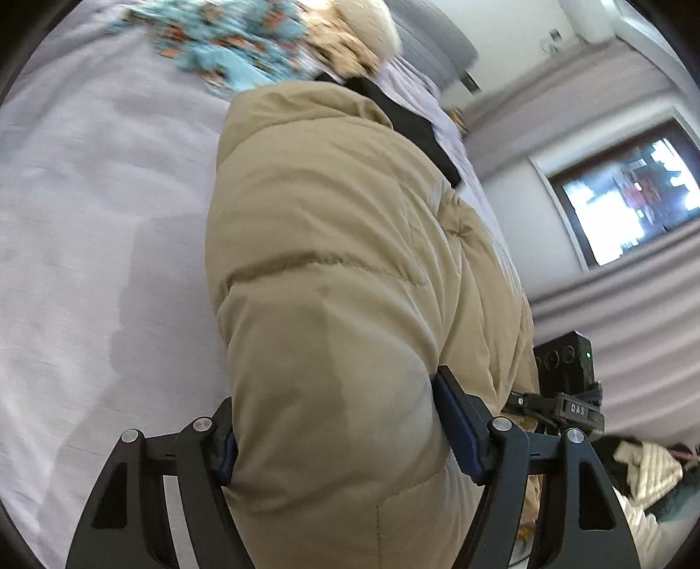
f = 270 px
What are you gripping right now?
A puffy piece of fabric, like a padded jacket

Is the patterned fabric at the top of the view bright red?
No, the patterned fabric at the top is light blue with small orange and brown patches.

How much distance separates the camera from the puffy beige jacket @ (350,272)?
8.9 centimeters

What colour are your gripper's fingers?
My gripper's fingers are black.

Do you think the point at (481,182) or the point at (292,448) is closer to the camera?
The point at (292,448)

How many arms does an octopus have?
Eight

